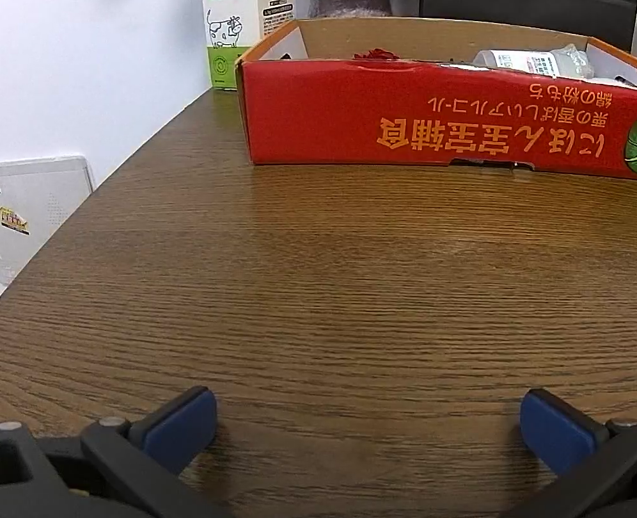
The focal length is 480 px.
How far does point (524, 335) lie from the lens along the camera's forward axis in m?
0.174

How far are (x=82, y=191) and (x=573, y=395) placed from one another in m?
0.881

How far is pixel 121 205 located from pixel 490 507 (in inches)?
10.31

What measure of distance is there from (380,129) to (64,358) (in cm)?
21.6

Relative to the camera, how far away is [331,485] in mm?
131

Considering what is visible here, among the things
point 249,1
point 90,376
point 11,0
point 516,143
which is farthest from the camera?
point 11,0

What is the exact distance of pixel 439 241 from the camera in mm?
229

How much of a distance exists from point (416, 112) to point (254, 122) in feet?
0.329

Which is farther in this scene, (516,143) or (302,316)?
(516,143)

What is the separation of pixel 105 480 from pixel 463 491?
0.099 meters

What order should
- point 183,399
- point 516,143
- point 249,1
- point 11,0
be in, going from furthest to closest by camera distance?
point 11,0, point 249,1, point 516,143, point 183,399

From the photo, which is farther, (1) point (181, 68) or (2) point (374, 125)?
(1) point (181, 68)

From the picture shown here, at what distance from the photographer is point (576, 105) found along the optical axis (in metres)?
0.255

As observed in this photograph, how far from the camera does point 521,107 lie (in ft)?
0.860

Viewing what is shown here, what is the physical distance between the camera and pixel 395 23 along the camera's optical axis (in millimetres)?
435

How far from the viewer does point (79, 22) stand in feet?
2.083

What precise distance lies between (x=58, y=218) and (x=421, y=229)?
0.861 m

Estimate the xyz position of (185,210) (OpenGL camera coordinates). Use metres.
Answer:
(-0.078, 0.028, -0.269)

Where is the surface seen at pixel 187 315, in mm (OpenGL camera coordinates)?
(-56, -24, -197)

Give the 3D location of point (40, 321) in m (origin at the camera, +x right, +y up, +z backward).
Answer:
(-0.134, -0.028, -0.200)

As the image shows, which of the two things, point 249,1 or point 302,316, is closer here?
point 302,316

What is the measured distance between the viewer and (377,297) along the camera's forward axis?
199mm

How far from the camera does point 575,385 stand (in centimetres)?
15.1
